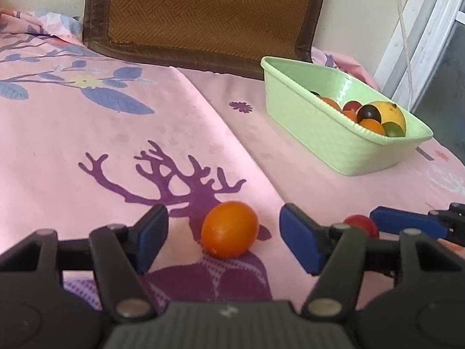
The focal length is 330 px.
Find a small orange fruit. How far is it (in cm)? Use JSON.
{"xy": [229, 229], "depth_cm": 15.5}
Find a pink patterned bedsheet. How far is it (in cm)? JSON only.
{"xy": [25, 150], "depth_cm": 18.0}
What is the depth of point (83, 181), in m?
0.178
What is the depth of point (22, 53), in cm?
30.3
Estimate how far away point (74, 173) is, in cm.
18.1
